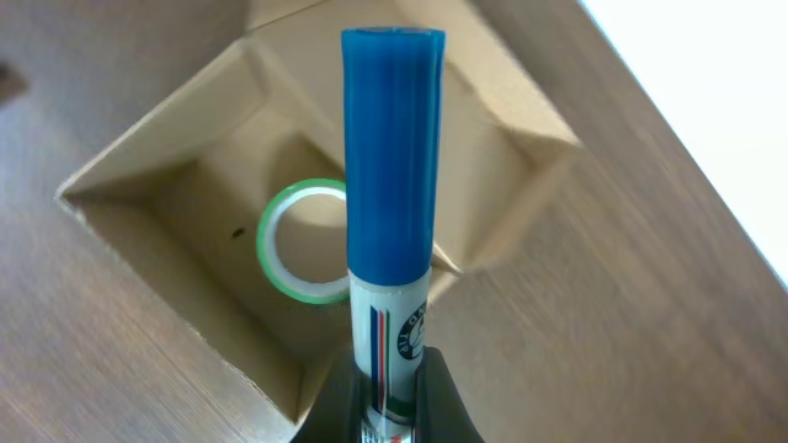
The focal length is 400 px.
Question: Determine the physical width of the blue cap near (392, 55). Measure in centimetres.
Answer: 1.5cm.

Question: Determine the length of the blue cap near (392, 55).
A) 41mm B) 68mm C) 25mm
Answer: A

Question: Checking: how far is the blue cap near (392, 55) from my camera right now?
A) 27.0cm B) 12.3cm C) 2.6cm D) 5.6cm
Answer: D

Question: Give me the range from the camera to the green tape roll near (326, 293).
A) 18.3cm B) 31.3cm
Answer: B

